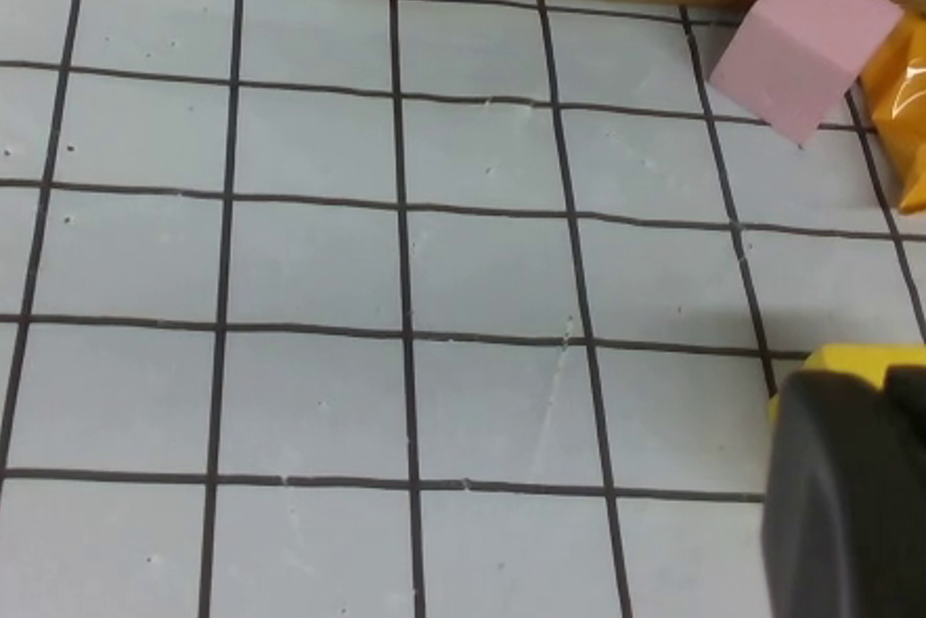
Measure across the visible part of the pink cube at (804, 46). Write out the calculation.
Real size ≈ 3.5 cm
Edges: (752, 8), (854, 82)
Size in the image = √((854 - 752)² + (82 - 8)²) = 126 px
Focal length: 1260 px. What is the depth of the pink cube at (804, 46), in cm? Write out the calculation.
Distance from the camera = focal length × real size / size in the image = 1260 × 3.5 / 126 = 35.0 cm
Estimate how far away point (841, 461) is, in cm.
9.3
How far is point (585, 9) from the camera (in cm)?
40.9
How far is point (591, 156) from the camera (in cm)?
37.4
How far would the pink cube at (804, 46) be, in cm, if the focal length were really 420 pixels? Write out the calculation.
Distance from the camera = focal length × real size / size in the image = 420 × 3.5 / 126 = 11.7 cm
